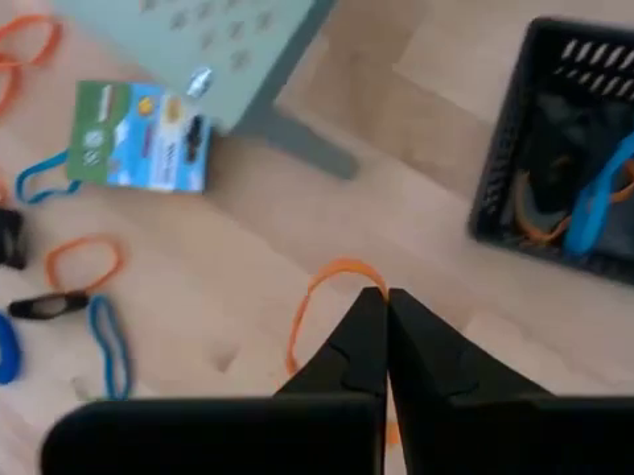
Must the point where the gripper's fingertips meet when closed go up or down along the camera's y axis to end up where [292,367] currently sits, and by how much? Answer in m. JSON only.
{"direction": "down", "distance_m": 0.069}

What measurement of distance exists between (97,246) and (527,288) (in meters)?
0.31

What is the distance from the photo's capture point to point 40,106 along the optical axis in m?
0.37

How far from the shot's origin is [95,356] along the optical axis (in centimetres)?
34.1

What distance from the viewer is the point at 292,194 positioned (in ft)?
0.96

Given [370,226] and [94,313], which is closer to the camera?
[370,226]

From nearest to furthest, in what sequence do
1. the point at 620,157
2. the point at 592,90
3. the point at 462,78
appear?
the point at 620,157, the point at 592,90, the point at 462,78

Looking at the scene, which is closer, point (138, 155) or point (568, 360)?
point (568, 360)

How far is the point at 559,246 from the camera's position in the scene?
0.23 m

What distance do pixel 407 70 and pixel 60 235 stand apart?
29.6 cm

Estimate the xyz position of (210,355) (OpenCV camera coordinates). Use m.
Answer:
(-0.074, 0.083, 0.308)

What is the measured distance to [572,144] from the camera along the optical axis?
0.753 feet

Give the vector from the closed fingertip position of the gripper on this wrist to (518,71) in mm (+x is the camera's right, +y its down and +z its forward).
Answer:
(78, -97, 89)

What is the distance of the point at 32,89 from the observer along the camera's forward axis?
372 millimetres

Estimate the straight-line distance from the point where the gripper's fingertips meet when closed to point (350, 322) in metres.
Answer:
0.03

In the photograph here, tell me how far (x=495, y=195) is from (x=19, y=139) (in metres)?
0.38

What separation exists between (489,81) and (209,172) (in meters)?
0.20

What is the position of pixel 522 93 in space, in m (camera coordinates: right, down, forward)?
(0.105, -0.074, 0.210)

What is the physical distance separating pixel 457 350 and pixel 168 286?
0.931ft

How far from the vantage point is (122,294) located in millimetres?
335

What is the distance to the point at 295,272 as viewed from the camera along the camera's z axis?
0.29m

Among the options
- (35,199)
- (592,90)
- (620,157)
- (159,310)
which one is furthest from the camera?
(35,199)

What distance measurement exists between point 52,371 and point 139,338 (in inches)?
3.47

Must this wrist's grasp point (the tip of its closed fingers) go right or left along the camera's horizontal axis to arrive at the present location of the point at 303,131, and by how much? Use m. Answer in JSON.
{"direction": "left", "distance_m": 0.024}

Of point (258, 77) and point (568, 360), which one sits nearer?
point (258, 77)

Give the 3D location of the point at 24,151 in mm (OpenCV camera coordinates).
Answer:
(-242, -72, 372)

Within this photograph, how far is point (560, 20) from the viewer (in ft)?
0.63
